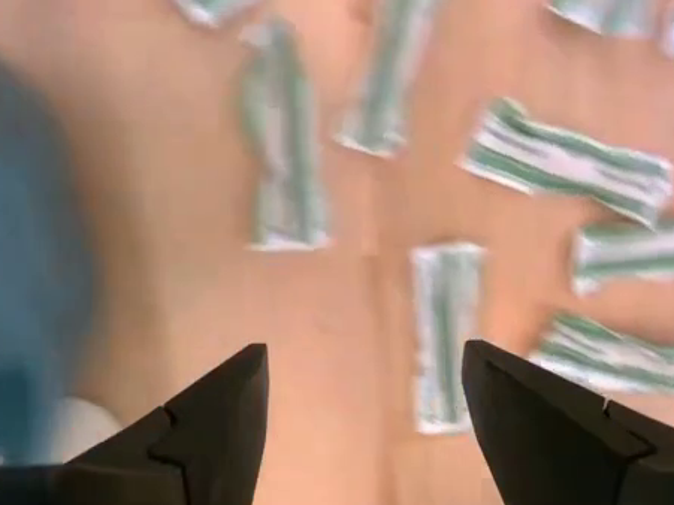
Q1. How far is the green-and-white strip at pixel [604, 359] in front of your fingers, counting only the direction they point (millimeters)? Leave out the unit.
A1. 100

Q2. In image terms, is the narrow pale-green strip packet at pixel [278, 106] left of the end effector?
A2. Yes.

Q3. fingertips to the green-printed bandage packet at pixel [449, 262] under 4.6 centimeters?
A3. No.

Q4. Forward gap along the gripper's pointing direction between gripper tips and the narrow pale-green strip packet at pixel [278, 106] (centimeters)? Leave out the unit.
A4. 9.6

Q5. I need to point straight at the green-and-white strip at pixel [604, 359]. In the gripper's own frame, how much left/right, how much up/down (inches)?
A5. right: 4.8 / down: 2.3

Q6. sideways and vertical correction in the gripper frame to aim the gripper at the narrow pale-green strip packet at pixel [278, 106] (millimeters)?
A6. left: 25 / up: 52

